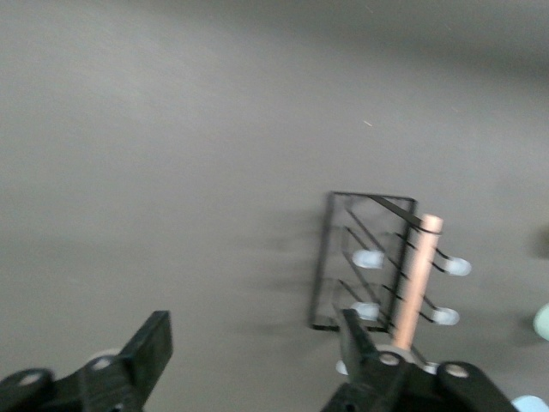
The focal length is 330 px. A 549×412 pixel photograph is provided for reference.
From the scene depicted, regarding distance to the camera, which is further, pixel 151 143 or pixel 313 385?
pixel 313 385

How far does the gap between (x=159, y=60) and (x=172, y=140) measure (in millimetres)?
107

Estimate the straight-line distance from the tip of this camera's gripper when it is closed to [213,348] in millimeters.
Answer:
424

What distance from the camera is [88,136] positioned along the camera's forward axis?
0.462 metres

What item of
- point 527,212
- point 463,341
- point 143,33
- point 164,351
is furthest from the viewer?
point 463,341

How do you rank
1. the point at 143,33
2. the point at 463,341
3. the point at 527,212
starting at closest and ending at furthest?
the point at 143,33
the point at 527,212
the point at 463,341

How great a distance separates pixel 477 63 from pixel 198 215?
0.464 m

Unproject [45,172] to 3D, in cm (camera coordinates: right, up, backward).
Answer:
(-33.0, 5.3, -46.8)

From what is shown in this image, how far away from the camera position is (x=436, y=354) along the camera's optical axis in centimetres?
57.5

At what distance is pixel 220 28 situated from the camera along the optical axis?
1.460ft

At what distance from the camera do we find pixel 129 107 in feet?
1.503

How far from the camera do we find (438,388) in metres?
0.098

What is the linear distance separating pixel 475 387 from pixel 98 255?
1.707ft

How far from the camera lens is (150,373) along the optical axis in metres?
0.130

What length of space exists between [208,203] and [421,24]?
396 mm

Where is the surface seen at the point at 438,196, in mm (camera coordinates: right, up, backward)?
(252, 21, -515)

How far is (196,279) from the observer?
1.695 feet

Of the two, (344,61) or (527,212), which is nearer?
(344,61)

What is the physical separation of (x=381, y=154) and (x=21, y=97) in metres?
0.509

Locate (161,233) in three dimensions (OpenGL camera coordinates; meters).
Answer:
(-0.173, -0.035, -0.498)

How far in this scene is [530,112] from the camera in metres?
0.497

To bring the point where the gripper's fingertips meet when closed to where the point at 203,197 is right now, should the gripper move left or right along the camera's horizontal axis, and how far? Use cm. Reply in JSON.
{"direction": "left", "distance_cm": 9.8}

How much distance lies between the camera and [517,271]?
55.3 centimetres

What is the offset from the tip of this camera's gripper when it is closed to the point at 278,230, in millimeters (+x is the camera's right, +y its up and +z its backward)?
(12, 31, -345)

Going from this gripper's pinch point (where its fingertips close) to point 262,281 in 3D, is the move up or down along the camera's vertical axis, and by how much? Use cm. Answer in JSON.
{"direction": "down", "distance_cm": 5.2}

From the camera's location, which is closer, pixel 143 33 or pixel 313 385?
pixel 143 33

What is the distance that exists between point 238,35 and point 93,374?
0.448 m
